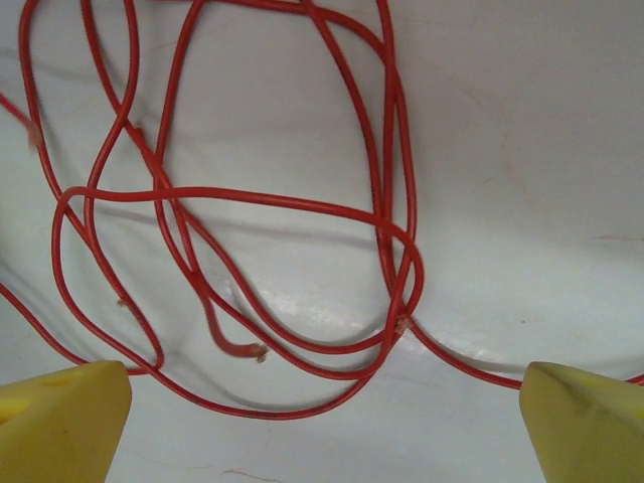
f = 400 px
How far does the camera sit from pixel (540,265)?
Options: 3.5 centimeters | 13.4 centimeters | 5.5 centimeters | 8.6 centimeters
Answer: 13.4 centimeters
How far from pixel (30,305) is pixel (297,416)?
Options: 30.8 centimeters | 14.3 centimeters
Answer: 14.3 centimeters
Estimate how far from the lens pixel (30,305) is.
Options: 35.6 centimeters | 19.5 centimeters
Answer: 19.5 centimeters
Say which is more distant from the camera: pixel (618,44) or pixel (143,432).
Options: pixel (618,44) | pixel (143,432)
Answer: pixel (143,432)
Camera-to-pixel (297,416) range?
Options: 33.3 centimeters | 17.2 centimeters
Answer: 17.2 centimeters
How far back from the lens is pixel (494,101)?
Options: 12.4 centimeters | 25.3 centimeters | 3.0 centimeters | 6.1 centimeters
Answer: 12.4 centimeters
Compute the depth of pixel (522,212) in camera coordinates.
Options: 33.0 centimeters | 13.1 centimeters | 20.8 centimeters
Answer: 13.1 centimeters
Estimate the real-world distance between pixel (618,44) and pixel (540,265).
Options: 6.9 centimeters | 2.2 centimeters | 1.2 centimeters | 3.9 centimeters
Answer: 6.9 centimeters
